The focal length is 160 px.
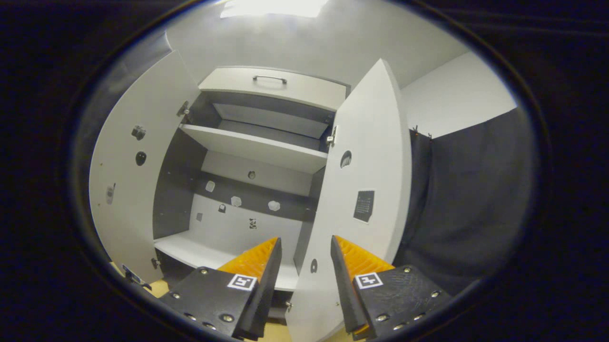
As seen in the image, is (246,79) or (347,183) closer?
(347,183)

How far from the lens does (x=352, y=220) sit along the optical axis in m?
0.200

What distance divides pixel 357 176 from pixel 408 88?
2368mm

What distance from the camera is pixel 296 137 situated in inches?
27.39

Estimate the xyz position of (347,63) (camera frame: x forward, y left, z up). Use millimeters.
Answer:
(1265, -476, 1450)

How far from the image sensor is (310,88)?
0.427 meters

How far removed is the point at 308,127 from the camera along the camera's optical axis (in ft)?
1.966

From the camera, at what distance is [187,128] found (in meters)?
0.359

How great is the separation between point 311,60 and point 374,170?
1.859 meters

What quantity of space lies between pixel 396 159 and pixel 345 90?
433 millimetres

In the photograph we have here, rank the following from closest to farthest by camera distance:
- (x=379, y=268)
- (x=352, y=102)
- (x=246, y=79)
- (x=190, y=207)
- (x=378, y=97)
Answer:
(x=379, y=268)
(x=378, y=97)
(x=352, y=102)
(x=246, y=79)
(x=190, y=207)

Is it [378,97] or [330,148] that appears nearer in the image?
[378,97]

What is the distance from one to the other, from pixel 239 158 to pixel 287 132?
0.261 m

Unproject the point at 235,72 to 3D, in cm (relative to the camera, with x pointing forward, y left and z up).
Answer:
(39.2, 25.3, 41.7)

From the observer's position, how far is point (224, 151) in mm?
583

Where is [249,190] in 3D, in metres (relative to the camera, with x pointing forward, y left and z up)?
(0.606, 0.235, -0.077)

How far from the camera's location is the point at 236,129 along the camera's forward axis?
0.649 meters

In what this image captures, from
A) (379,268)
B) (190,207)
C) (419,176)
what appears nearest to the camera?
(379,268)

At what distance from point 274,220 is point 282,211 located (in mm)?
54

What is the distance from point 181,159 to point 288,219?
50.7cm

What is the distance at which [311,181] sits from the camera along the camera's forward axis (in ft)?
2.160

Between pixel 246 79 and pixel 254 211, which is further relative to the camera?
pixel 254 211

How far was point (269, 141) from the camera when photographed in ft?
1.327
